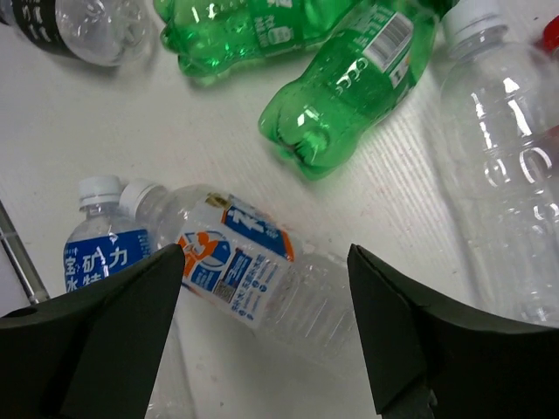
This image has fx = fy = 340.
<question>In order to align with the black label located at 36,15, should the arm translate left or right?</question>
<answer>left</answer>
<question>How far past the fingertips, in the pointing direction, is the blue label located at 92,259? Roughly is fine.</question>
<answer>approx. 4 cm</answer>
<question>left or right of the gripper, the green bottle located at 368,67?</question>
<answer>right</answer>
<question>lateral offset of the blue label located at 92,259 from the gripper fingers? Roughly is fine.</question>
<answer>left: 12 cm</answer>
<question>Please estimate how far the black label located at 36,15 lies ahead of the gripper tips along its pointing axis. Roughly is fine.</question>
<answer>approx. 17 cm</answer>
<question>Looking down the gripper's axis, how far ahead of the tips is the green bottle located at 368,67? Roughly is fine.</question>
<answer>approx. 11 cm</answer>
